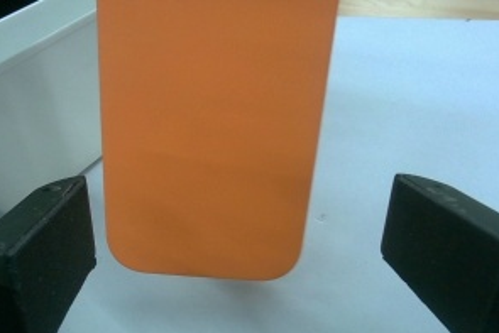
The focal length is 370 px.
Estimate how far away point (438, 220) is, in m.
0.08
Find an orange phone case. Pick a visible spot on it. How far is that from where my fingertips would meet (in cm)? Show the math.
Where the fingertips would meet: at (241, 224), depth ≈ 11.2 cm
Orange phone case: at (213, 65), depth ≈ 11.9 cm
Forward = object depth − fingertip depth = 11.9 − 11.2 = 0.7 cm
Right of the fingertips ≈ -0.8 cm
Down from the fingertips ≈ -5.1 cm
Distance = √(forward² + right² + down²) = √(0.7² + (-0.8)² + (-5.1)²) = 5.2 cm
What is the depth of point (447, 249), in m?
0.07
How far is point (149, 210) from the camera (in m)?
0.14
